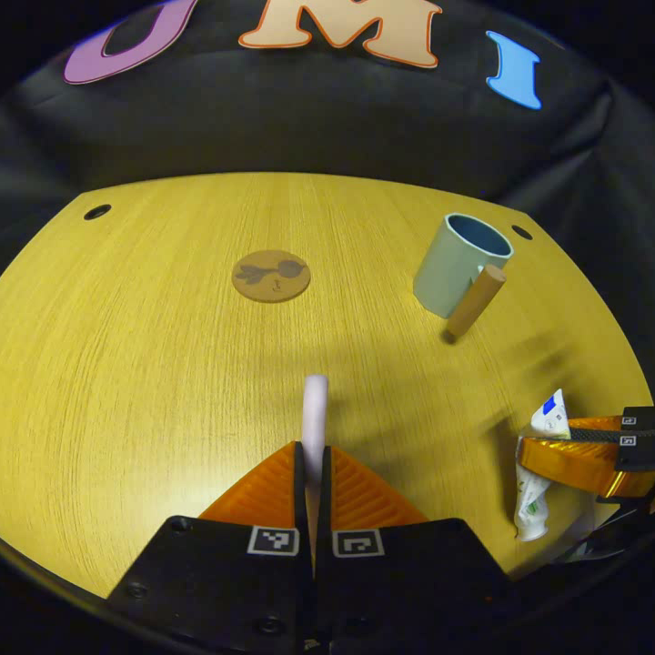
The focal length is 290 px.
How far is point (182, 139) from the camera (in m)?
0.31
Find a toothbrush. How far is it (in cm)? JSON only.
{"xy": [315, 409], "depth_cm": 13.4}
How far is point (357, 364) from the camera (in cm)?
21.5
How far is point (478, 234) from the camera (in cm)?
23.4
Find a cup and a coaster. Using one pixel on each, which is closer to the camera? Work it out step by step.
Cup: pixel (458, 264), depth ~ 21.5 cm
Coaster: pixel (271, 275), depth ~ 25.9 cm
Depths: 21.5 < 25.9
Closer: cup
